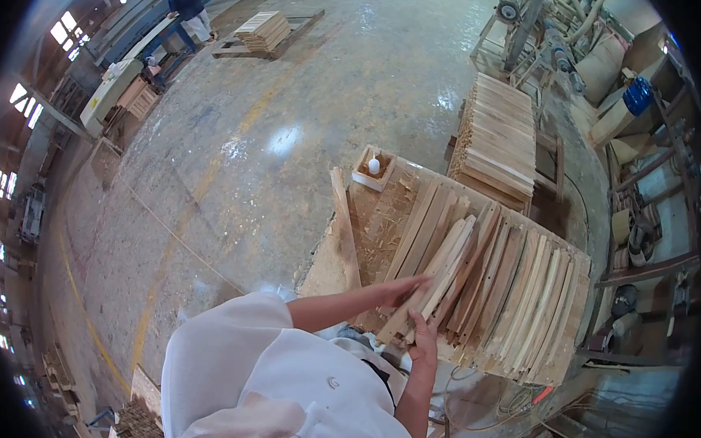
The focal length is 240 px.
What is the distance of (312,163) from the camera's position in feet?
5.50

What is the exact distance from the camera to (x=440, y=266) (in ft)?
1.85

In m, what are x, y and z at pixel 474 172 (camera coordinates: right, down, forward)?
(0.628, -0.235, 1.093)

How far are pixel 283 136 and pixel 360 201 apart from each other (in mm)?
1242

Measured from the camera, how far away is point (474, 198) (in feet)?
2.48

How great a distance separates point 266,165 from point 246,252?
2.120ft

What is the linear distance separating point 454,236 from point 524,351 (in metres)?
0.47

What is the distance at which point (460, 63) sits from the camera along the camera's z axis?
1.81 metres

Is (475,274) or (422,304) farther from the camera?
(475,274)

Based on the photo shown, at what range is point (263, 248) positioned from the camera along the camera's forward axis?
1.53 meters

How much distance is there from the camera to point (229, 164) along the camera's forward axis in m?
1.73

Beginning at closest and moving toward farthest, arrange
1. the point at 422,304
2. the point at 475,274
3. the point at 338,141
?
the point at 422,304 → the point at 475,274 → the point at 338,141

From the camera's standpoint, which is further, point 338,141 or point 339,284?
point 338,141

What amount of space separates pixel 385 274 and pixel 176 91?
3.25 metres

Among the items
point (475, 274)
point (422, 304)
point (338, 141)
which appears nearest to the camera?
point (422, 304)

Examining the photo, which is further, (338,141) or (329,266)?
(338,141)

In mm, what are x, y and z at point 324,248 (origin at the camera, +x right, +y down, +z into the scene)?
(-80, 92, 747)

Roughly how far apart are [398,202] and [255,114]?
1.70 m

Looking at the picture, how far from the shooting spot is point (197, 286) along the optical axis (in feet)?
4.92

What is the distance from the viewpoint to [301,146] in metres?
1.72

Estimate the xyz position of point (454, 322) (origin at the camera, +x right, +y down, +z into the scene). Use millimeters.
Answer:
(304, 303, 610)

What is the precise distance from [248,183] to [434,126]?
4.753ft

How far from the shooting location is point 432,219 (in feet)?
2.25
